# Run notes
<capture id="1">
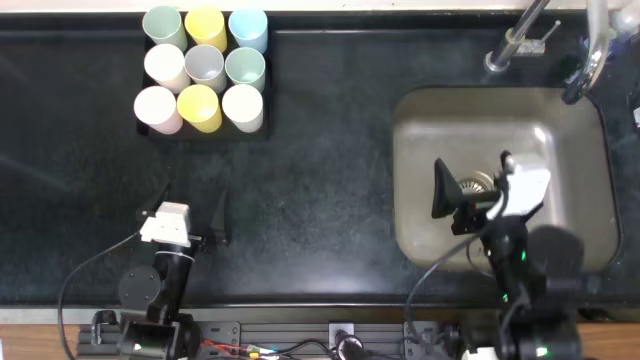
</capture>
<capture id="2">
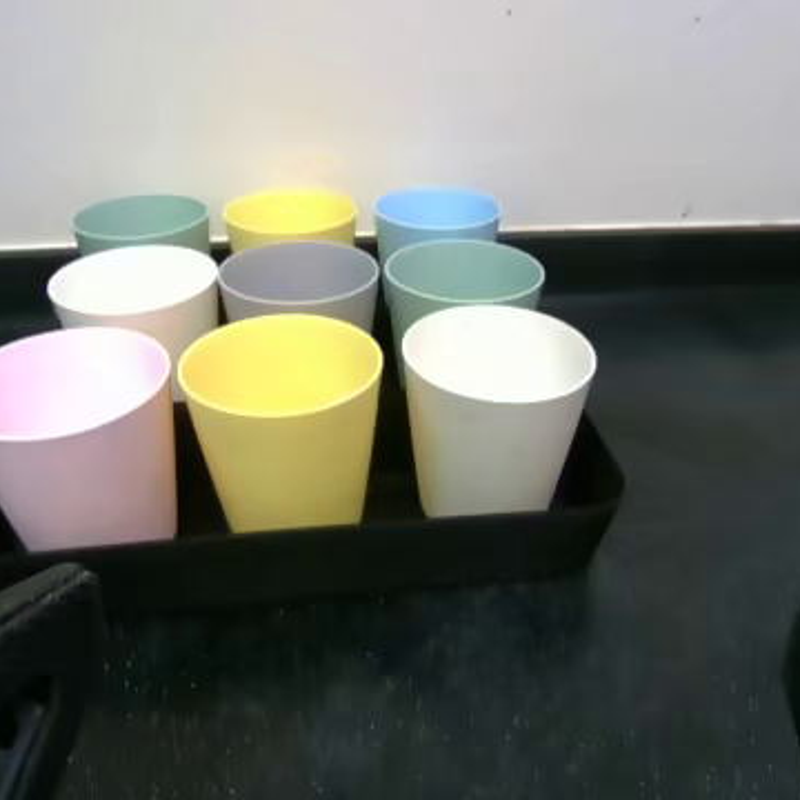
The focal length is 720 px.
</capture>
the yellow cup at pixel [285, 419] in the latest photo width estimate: 70 mm.
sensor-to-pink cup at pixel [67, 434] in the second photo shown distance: 244 mm.
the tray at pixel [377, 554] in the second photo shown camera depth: 287 mm.
